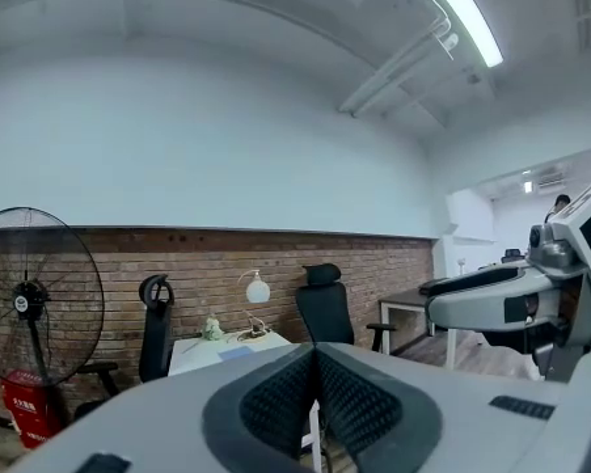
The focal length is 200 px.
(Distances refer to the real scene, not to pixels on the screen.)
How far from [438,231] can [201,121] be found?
3234 mm

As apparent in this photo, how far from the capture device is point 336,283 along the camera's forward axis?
1542mm

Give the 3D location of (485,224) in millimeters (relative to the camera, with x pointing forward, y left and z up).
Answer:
(3135, -4053, 319)

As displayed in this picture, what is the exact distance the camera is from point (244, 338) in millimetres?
1032

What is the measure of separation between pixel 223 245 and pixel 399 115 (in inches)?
111.61

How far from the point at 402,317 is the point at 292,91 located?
2.743 meters

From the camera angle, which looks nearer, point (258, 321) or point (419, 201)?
point (258, 321)

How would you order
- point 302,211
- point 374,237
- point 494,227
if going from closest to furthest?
point 302,211 < point 374,237 < point 494,227

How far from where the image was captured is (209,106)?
1.264m

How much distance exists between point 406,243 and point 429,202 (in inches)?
33.47

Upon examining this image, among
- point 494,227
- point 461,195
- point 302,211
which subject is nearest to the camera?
point 302,211

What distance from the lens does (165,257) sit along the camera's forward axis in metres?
1.144

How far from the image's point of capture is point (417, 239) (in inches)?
97.00

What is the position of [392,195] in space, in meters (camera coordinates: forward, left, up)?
(2.091, -1.109, 0.483)

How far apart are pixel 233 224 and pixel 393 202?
1766mm

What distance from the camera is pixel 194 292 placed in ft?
3.885

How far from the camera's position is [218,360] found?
78.7cm

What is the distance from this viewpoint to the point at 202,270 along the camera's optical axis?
1.234m

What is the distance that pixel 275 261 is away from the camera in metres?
1.480

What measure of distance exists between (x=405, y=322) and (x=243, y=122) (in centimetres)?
270.0

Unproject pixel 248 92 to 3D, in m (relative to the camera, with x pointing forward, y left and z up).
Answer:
(1.428, 0.406, 1.183)

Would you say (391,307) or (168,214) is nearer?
(168,214)

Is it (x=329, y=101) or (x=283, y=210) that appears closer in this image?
(x=283, y=210)
